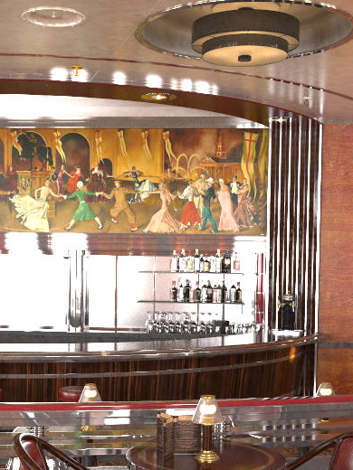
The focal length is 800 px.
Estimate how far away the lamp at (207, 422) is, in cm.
318.1
